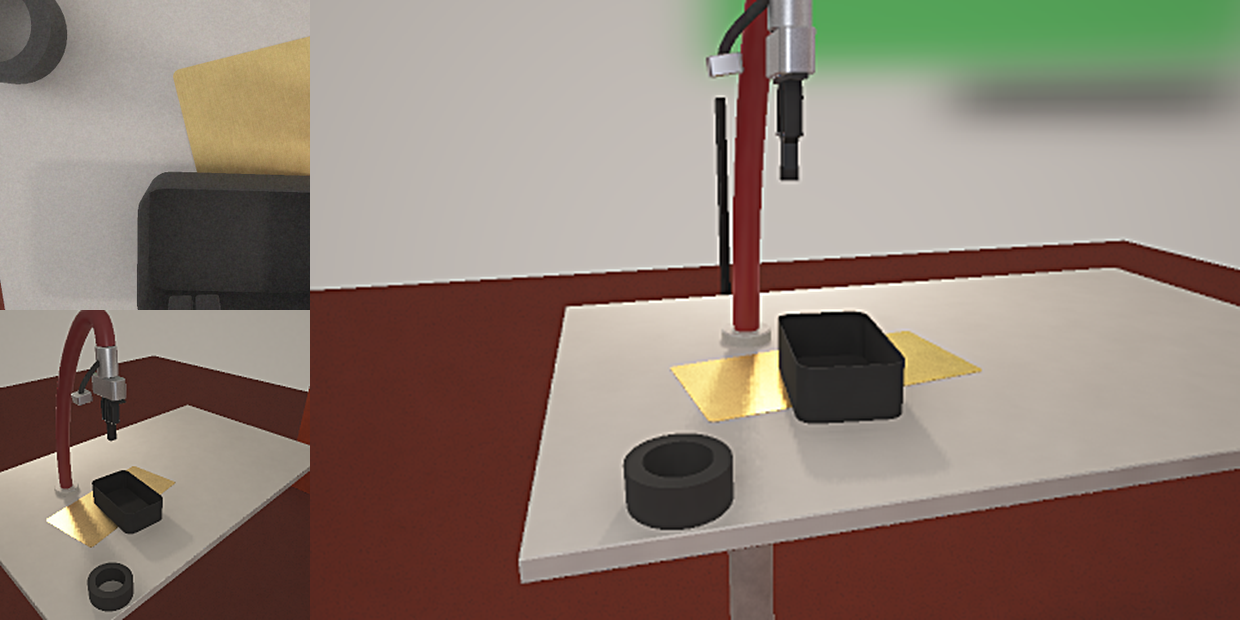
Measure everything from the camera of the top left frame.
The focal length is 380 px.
[request] i need the depth for the bin at pixel x=257, y=242
(Unit: inches) No need to be exact. Just the number.
[reply] 17
[request] Now find how far the bin at pixel x=257, y=242 is from pixel x=197, y=215. (Unit: inches) No need to be exact. Just the number.
[reply] 3
[request] Is pixel x=106, y=125 nearer than 23in to the camera or not? Return a boolean.
[reply] true
[request] What distance is pixel x=120, y=209 from the camera at? (Unit: inches) No need to be exact. Just the number.
[reply] 18
[request] How far away from the viewer does pixel x=197, y=215 sit? (Unit: inches) No need to be exact. Just the number.
[reply] 18
[request] distance camera pixel x=78, y=252
(Unit: inches) No need to be exact. Just the number.
[reply] 19
[request] depth from camera for pixel x=125, y=83
(Unit: inches) No need to be exact. Just the number.
[reply] 17
